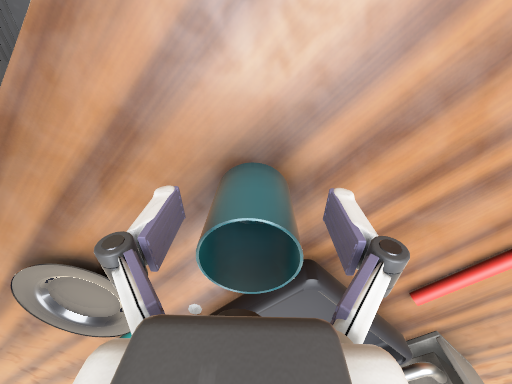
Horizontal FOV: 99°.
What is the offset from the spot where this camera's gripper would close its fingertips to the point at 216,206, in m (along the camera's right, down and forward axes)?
(-0.026, 0.002, 0.014)

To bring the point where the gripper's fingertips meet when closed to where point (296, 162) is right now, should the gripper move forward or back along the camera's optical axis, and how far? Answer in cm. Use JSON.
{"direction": "forward", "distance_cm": 5.6}

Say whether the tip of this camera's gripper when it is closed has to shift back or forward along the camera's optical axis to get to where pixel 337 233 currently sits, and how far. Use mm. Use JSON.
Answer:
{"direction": "back", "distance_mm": 19}

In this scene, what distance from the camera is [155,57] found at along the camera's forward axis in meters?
0.153

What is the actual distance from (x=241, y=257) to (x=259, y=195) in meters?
0.068

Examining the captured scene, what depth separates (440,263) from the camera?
25.3 cm

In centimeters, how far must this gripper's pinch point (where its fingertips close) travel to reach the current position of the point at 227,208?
1.7

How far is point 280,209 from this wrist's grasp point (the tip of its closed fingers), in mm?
19

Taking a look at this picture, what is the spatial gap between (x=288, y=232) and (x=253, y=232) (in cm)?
9.0

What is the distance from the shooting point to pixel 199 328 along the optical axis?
0.106ft

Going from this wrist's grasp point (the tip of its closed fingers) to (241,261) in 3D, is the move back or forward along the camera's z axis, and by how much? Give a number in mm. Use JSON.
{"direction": "forward", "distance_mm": 46}

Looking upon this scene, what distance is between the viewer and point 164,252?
11.4 cm

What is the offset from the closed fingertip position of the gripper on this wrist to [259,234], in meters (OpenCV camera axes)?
(0.005, 0.033, 0.075)

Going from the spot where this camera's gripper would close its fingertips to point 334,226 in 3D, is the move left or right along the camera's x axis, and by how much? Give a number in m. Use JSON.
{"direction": "right", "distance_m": 0.045}

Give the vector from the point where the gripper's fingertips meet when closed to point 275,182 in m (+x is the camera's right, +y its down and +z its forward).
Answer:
(0.017, -0.016, 0.036)

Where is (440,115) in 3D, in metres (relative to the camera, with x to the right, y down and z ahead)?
(0.143, -0.059, 0.169)

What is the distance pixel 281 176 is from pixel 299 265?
80mm

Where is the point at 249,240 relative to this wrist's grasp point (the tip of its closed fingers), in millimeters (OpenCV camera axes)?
(-5, 38, 68)

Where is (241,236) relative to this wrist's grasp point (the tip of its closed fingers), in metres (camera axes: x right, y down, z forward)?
(-0.012, 0.034, 0.071)

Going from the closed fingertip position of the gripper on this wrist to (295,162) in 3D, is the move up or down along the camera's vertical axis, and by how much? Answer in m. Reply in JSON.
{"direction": "up", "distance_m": 0.034}
